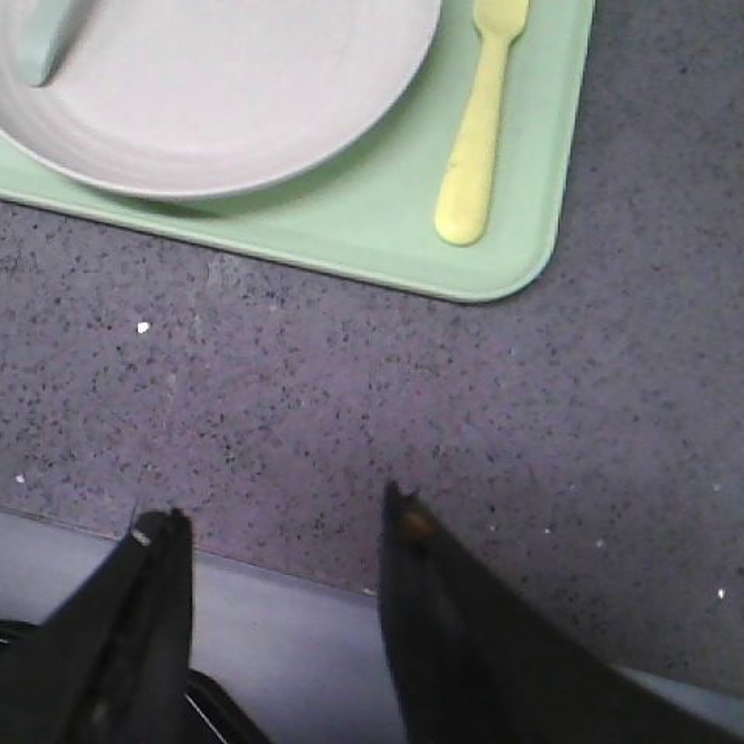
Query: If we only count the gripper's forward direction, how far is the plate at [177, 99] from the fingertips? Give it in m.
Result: roughly 0.268 meters
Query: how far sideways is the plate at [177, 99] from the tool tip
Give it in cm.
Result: 4.6 centimeters left
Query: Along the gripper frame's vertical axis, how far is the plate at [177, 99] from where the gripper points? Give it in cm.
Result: 5.7 centimeters up
